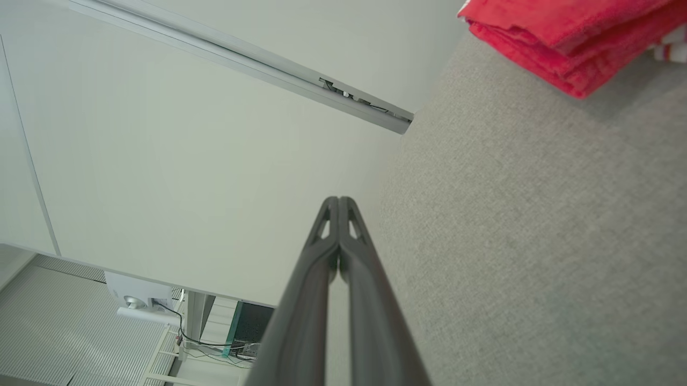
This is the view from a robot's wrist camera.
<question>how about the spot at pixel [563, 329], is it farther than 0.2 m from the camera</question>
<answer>No</answer>
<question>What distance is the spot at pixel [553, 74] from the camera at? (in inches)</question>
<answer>5.0 in</answer>
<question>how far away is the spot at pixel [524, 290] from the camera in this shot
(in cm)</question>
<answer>14.9 cm</answer>
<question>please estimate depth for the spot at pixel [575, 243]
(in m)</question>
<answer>0.132 m</answer>
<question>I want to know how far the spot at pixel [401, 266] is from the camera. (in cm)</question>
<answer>27.1 cm</answer>
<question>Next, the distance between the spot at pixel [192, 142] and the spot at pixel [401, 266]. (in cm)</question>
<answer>68.7 cm</answer>
